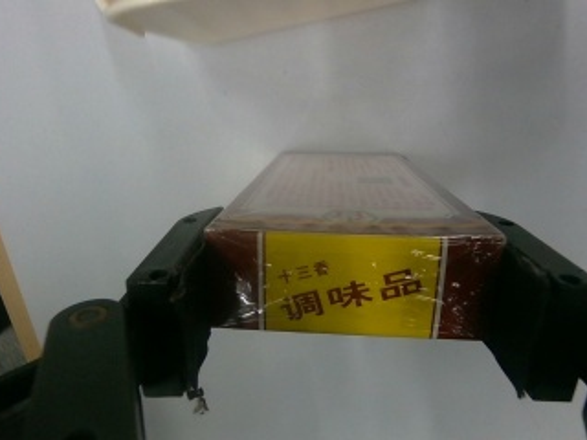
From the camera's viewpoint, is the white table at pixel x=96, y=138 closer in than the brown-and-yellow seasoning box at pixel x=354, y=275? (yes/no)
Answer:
no
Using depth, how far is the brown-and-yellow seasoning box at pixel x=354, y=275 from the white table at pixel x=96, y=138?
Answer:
about 18.2 centimeters
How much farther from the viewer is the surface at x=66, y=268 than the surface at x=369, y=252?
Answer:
about 15.7 centimeters
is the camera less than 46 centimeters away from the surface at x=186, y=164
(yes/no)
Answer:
yes
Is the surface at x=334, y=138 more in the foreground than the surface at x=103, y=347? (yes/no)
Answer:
no
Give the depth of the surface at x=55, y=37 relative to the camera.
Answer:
about 19.3 centimeters
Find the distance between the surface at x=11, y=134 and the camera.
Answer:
about 20.8 centimeters
